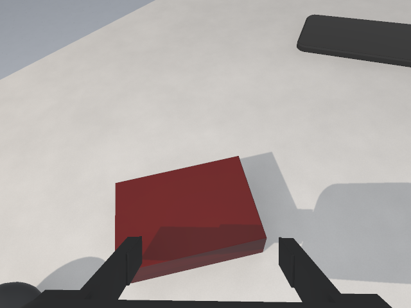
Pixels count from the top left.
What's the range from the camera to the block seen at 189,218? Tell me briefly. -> Estimated at 0.166 m.
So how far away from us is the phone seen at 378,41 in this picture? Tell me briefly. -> Somewhere near 0.289 m.
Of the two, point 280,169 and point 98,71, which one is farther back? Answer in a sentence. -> The farther one is point 98,71.
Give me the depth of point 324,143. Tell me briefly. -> About 0.227 m.
